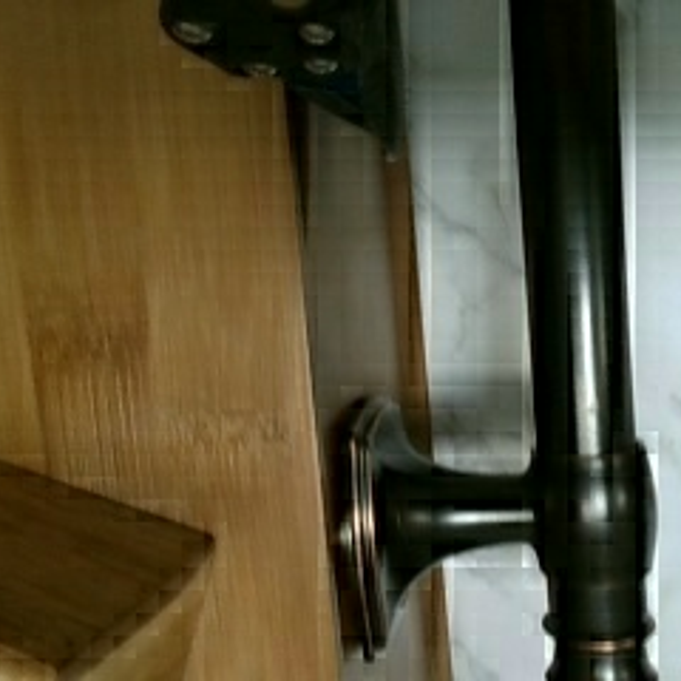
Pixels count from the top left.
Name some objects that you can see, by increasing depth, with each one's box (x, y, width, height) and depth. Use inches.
black metal pipe: [511, 0, 142, 681], 7.2 in
black metal pipe: [377, 468, 159, 100], 7.2 in

